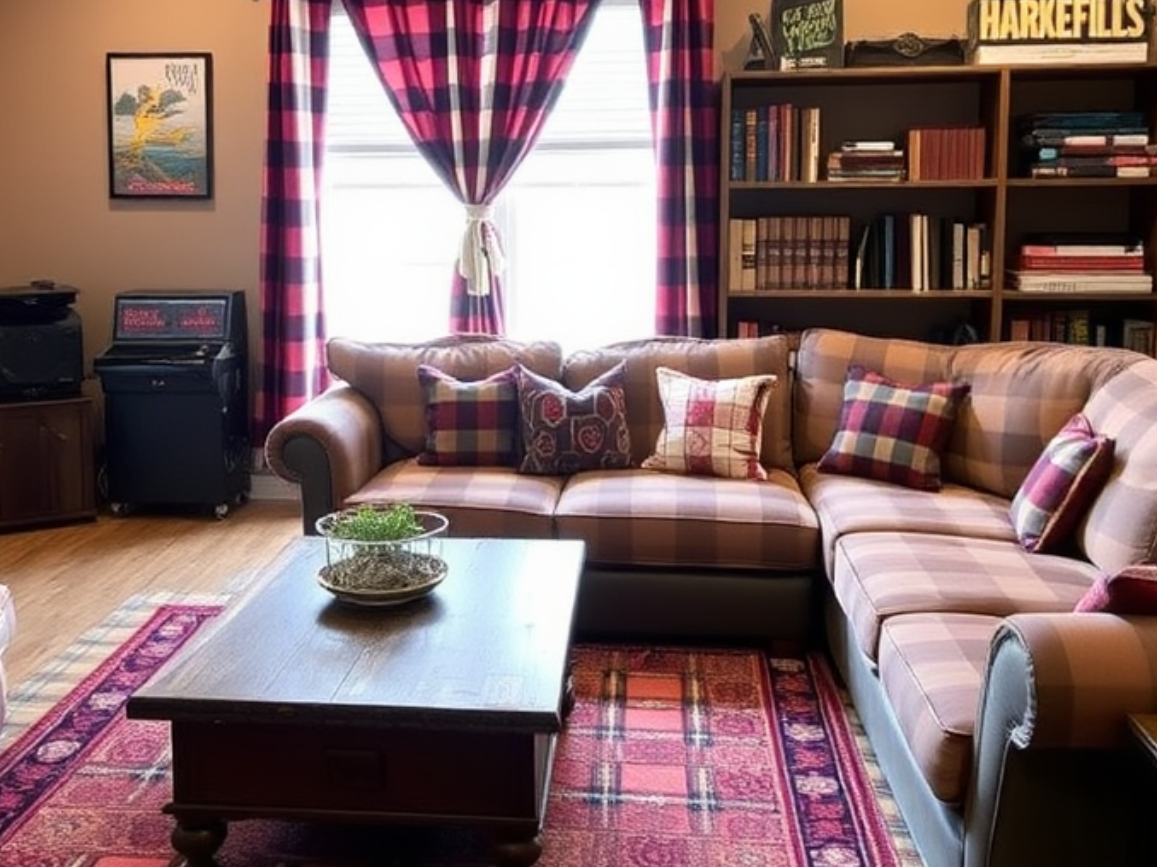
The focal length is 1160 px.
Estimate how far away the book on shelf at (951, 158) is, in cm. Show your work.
Edge pixels: (904, 154), (987, 154)
True span ~ 30.7 cm
Span in the image = 987 - 904 = 83 px
Distance from the camera = focal length * true span / span in the image = 1160 * 30.7 / 83 = 429.1 cm
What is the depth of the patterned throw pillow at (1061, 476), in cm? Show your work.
Edge pixels: (1094, 430), (1022, 547)
True span ~ 34.9 cm
Span in the image = sqrt((1094 - 1022)**2 + (547 - 430)**2) = 137 px
Distance from the camera = focal length * true span / span in the image = 1160 * 34.9 / 137 = 295.5 cm
